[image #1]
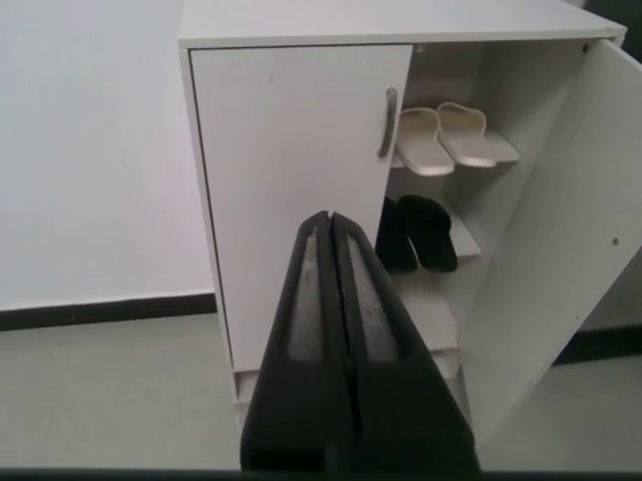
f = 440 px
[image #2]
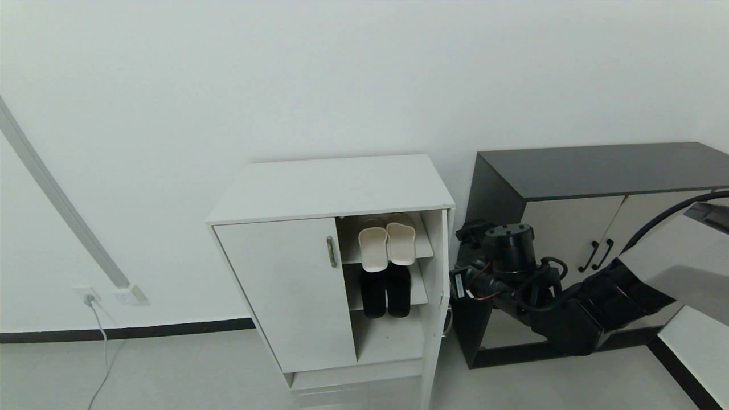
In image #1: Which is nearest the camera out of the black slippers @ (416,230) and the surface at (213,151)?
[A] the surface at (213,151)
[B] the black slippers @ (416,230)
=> A
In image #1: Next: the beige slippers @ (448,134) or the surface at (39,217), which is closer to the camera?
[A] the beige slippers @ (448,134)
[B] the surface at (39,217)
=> A
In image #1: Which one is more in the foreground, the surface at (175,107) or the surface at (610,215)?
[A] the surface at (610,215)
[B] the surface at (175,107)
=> A
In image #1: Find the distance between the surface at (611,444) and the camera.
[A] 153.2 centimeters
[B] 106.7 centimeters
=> B
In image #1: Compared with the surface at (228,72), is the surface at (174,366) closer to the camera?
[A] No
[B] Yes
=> A
